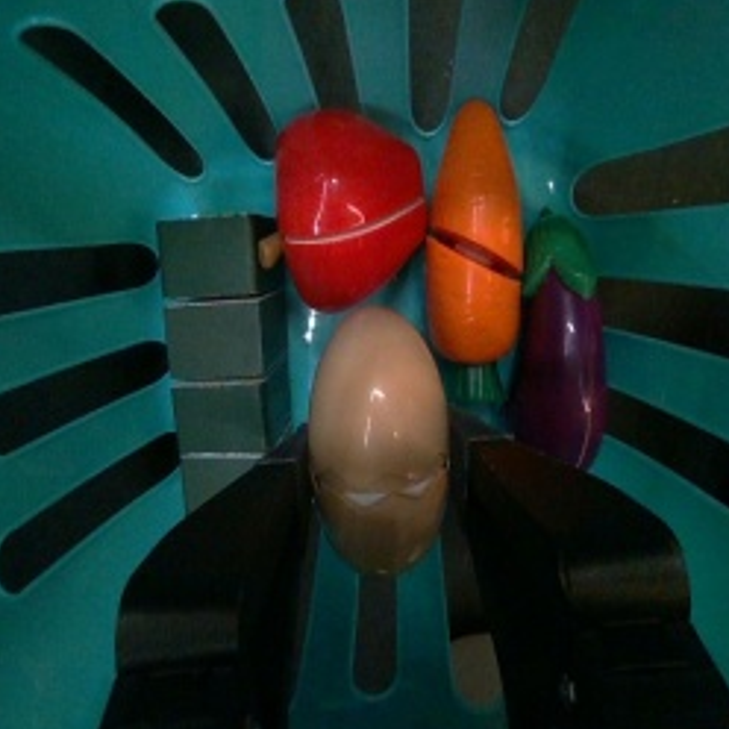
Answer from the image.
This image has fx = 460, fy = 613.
* **lens-to-point (604,630) distance:** 7.1 cm
* **depth of point (580,595):** 7.1 cm
* **point (189,642) depth from viewpoint:** 6.9 cm
* **point (659,601) distance from lens:** 7.1 cm
